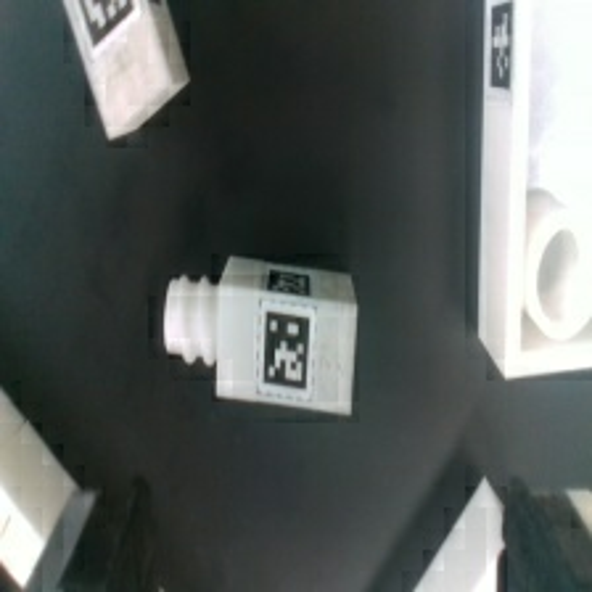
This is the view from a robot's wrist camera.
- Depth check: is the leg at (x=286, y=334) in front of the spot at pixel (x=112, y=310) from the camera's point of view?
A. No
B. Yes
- B
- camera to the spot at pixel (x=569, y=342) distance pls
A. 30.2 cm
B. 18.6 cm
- B
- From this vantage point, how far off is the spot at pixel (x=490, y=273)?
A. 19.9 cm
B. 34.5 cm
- A
